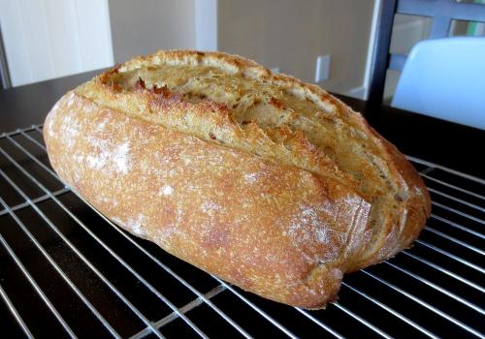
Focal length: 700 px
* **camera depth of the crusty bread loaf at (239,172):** 39.9 cm
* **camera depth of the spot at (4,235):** 45.1 cm
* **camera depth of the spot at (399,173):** 42.0 cm
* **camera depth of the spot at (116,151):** 44.1 cm
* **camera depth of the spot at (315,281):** 38.3 cm
